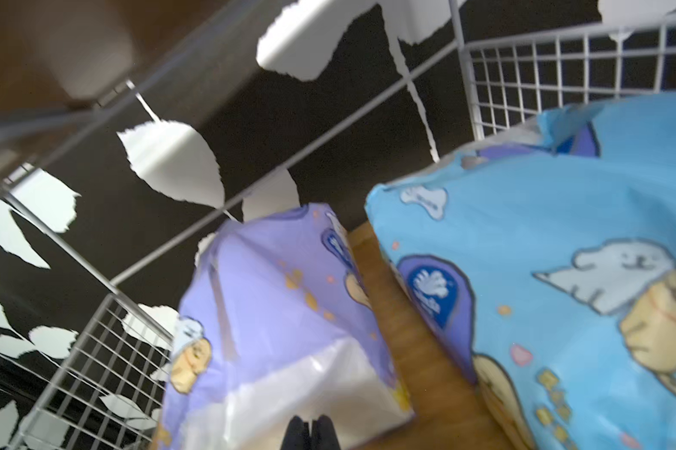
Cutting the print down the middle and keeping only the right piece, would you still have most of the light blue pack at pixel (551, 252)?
yes

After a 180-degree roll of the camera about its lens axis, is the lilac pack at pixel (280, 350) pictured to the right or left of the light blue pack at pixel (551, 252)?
right

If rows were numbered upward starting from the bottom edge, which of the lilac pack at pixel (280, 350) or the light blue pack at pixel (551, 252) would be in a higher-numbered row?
the light blue pack

